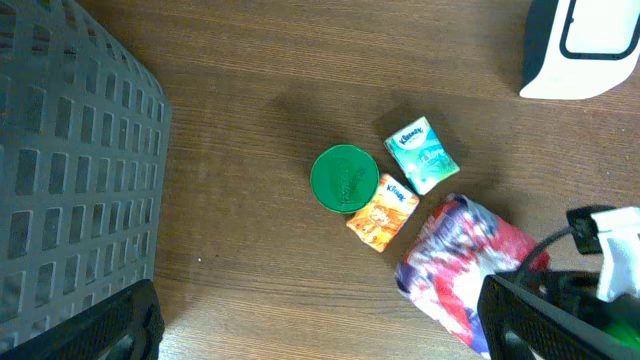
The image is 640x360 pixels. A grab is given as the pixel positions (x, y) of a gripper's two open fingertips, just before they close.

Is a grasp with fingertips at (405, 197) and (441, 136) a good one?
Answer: Yes

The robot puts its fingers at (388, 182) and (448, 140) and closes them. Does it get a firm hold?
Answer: No

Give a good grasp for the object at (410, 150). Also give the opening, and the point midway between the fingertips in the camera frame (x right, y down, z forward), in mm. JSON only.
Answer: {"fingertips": [[388, 130], [444, 183]], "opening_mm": 90, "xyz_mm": [111, -28, 383]}

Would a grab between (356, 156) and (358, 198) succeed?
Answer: No

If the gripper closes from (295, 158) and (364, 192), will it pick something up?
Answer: No

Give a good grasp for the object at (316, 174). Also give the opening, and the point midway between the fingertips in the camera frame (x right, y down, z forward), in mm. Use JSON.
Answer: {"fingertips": [[318, 147], [369, 212]], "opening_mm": 86, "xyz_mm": [23, -1, 339]}

